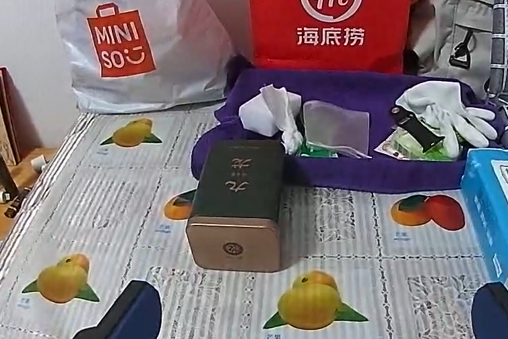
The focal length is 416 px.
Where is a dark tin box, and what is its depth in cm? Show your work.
Position in the image: (239, 207)
Edge pixels: (192, 203), (280, 206)
Span in pixels = sqrt((280 - 192)**2 + (206 - 203)**2) = 88 px
Actual span ~ 7.8 cm
Depth = focal length * actual span / span in pixels = 416 * 7.8 / 88 = 36.9 cm
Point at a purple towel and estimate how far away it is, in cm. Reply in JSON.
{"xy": [344, 170], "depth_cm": 45.1}
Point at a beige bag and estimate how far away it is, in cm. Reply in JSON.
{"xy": [452, 34], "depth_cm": 58.7}
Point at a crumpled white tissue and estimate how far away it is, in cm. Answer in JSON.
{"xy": [267, 112], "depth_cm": 50.5}
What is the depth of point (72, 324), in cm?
31.2
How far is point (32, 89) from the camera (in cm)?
71.6
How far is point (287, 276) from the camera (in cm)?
37.7
